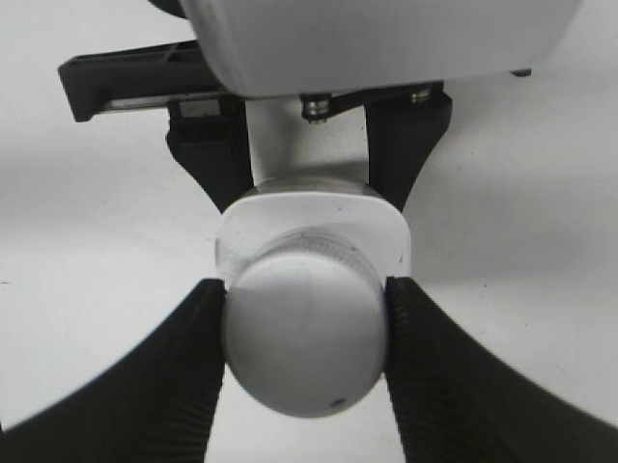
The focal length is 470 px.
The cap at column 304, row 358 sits 97 mm from the camera.
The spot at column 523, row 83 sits 206 mm from the camera.
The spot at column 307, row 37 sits 74 mm from the camera.
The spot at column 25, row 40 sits 231 mm from the camera.
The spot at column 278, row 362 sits 97 mm from the camera.
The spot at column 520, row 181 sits 213 mm from the camera.
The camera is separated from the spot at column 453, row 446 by 71 mm.
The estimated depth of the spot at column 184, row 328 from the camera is 92 mm.
